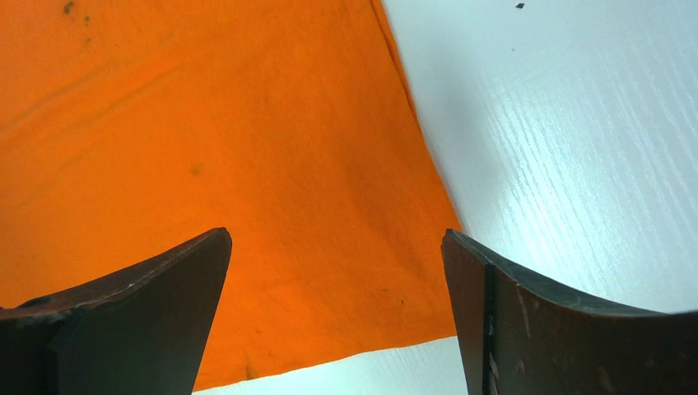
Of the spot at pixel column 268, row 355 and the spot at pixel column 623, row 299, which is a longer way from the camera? Looks like the spot at pixel column 268, row 355.
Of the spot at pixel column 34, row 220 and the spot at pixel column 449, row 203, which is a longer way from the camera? Looks like the spot at pixel column 34, row 220.
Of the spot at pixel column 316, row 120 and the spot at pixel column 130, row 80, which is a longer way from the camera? Looks like the spot at pixel column 130, row 80.
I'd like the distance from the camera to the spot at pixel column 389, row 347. Looks like 0.232 m.
